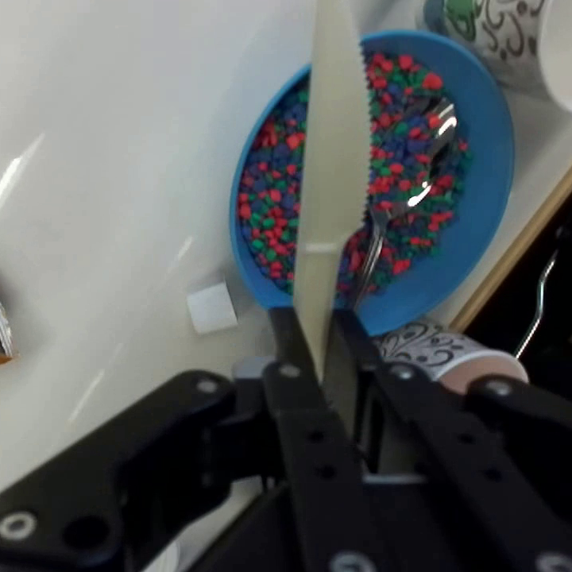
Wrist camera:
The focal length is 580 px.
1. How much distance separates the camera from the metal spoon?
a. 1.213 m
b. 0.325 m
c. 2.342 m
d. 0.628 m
b
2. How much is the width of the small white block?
0.029 m
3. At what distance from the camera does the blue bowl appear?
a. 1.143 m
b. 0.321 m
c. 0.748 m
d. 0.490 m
b
